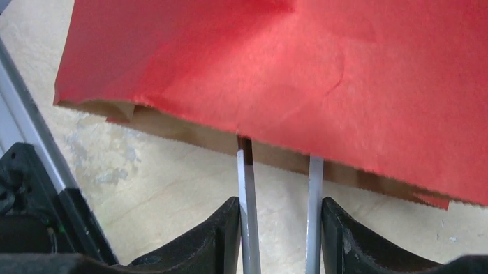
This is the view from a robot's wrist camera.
The side of the gripper that the red paper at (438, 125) is on is the right.
